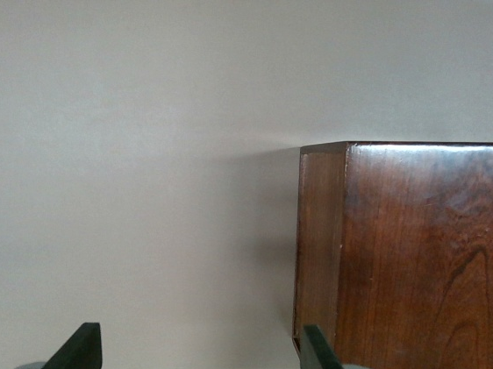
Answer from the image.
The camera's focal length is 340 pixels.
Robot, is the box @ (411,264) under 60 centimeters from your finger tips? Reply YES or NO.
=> YES
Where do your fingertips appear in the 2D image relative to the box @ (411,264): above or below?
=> below
